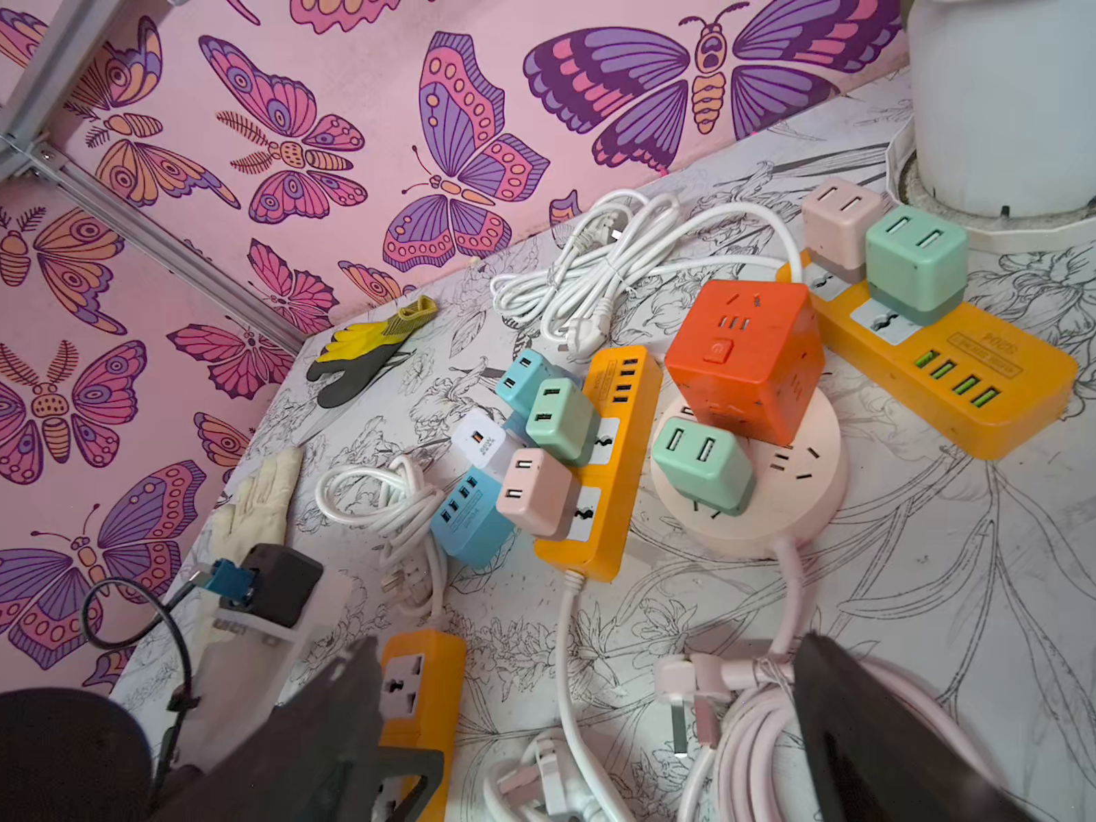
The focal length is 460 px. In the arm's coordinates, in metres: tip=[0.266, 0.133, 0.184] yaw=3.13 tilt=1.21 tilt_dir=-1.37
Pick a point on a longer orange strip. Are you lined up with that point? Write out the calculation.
Longer orange strip: pixel (610, 527)
Where the gripper would land if it went straight down: (771, 749)
Gap right in the image ~ -0.070 m
Gap up in the image ~ 0.110 m
Image right, in the arm's axes = (cos(yaw), sin(yaw)) = (cos(3.13), sin(3.13)) = (-1.000, 0.012)
Image up, in the arm's axes = (-sin(yaw), cos(yaw)) = (-0.012, -1.000)
Move = gap right * image right + gap up * image up = -0.070 * (-1.000, 0.012) + 0.110 * (-0.012, -1.000) = (0.069, -0.111) m
Target = tip + move = (0.266, 0.133) + (0.069, -0.111) = (0.335, 0.022) m
Distance to move = sqrt(0.069**2 + (-0.111)**2) = 0.131 m
Lined up (within 0.02 m)? 0.131 >= 0.02, so no
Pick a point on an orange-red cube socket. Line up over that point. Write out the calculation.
Orange-red cube socket: pixel (745, 363)
Where the gripper would land if it went straight down: (771, 749)
Gap right in the image ~ 0.038 m (measured parallel to the ground, though from here the point appears left of the landing spot)
Gap up in the image ~ 0.136 m
Image right, in the arm's axes = (cos(yaw), sin(yaw)) = (cos(3.13), sin(3.13)) = (-1.000, 0.012)
Image up, in the arm's axes = (-sin(yaw), cos(yaw)) = (-0.012, -1.000)
Move = gap right * image right + gap up * image up = 0.038 * (-1.000, 0.012) + 0.136 * (-0.012, -1.000) = (-0.040, -0.136) m
Target = tip + move = (0.266, 0.133) + (-0.040, -0.136) = (0.226, -0.003) m
Distance to move = sqrt((-0.040)**2 + (-0.136)**2) = 0.142 m
Lined up before moving (within 0.02 m)? 0.142 >= 0.02, so no
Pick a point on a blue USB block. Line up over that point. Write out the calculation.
Blue USB block: pixel (472, 523)
Where the gripper would land if it went straight down: (771, 749)
Gap right in the image ~ -0.181 m
Gap up in the image ~ 0.135 m
Image right, in the arm's axes = (cos(yaw), sin(yaw)) = (cos(3.13), sin(3.13)) = (-1.000, 0.012)
Image up, in the arm's axes = (-sin(yaw), cos(yaw)) = (-0.012, -1.000)
Move = gap right * image right + gap up * image up = -0.181 * (-1.000, 0.012) + 0.135 * (-0.012, -1.000) = (0.179, -0.137) m
Target = tip + move = (0.266, 0.133) + (0.179, -0.137) = (0.445, -0.004) m
Distance to move = sqrt(0.179**2 + (-0.137)**2) = 0.225 m
Lined up before moving (within 0.02 m)? 0.225 >= 0.02, so no
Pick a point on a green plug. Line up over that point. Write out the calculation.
Green plug: pixel (560, 419)
Where the gripper would land if it went straight down: (771, 749)
Gap right in the image ~ -0.077 m
Gap up in the image ~ 0.158 m
Image right, in the arm's axes = (cos(yaw), sin(yaw)) = (cos(3.13), sin(3.13)) = (-1.000, 0.012)
Image up, in the arm's axes = (-sin(yaw), cos(yaw)) = (-0.012, -1.000)
Move = gap right * image right + gap up * image up = -0.077 * (-1.000, 0.012) + 0.158 * (-0.012, -1.000) = (0.075, -0.159) m
Target = tip + move = (0.266, 0.133) + (0.075, -0.159) = (0.341, -0.026) m
Distance to move = sqrt(0.075**2 + (-0.159)**2) = 0.176 m
Lined up before moving (within 0.02 m)? 0.176 >= 0.02, so no
